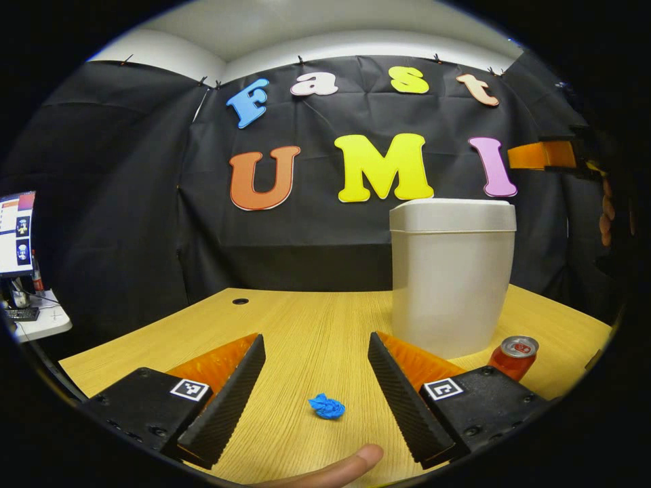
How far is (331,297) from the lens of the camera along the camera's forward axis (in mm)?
662

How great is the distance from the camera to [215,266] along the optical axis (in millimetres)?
764

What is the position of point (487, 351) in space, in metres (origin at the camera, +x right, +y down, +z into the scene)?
(0.296, 0.217, 0.262)

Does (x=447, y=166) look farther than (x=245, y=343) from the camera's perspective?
Yes

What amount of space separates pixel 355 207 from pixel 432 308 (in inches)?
19.45

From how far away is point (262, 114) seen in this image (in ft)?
2.393

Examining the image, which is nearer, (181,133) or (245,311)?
(245,311)

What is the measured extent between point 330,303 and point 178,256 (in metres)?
0.649

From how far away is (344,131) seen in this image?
27.34 inches

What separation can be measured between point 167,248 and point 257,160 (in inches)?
20.70

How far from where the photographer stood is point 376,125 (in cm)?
67.9

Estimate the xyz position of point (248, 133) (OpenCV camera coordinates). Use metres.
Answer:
(-0.307, -0.512, 0.732)

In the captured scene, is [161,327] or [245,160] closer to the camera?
[161,327]

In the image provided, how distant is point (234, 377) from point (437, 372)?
0.345ft

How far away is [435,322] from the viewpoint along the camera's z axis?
263mm

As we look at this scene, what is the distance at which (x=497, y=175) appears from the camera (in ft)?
1.827

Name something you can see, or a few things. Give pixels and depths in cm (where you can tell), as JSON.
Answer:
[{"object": "small white side table", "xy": [42, 322]}, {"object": "wooden desk", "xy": [296, 318], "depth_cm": 49.3}, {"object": "monitor", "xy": [15, 234]}, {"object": "red pop can", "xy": [515, 356]}, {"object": "white bin", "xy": [452, 285], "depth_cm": 25.0}, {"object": "blue crumpled paper", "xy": [327, 407], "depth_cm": 17.3}]

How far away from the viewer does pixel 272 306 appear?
57.8cm
